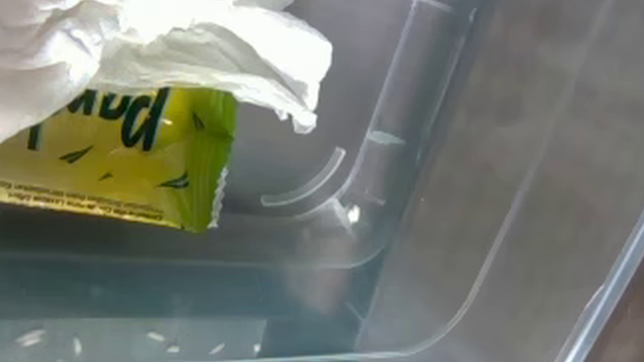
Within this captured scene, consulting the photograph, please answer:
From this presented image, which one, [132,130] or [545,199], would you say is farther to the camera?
[545,199]

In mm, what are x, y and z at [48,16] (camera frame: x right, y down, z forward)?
(-50, -30, 129)

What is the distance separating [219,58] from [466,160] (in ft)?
0.391

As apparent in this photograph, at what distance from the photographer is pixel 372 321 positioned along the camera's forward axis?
25.7 centimetres

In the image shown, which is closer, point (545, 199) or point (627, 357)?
point (545, 199)

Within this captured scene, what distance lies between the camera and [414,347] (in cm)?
27.6

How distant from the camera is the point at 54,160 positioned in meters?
0.152

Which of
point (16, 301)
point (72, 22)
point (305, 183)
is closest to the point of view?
point (72, 22)

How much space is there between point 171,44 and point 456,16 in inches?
3.99

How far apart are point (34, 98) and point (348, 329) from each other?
0.155 meters

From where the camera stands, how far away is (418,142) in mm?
227

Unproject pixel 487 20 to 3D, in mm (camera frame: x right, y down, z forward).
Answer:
(57, -54, 218)

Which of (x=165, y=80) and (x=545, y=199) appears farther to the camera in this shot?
(x=545, y=199)

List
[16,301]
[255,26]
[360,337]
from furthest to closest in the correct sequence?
[360,337] > [16,301] > [255,26]

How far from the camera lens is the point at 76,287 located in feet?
0.634

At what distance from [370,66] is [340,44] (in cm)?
1.3

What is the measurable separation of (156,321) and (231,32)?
10.2 cm

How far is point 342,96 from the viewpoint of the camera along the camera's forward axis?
0.673 ft

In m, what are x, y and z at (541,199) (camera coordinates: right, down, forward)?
(0.092, 0.008, 0.263)

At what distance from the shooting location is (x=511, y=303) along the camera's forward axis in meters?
0.286

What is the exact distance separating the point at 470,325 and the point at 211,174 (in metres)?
0.167

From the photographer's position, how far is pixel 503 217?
266 mm

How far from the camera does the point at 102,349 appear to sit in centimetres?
20.6
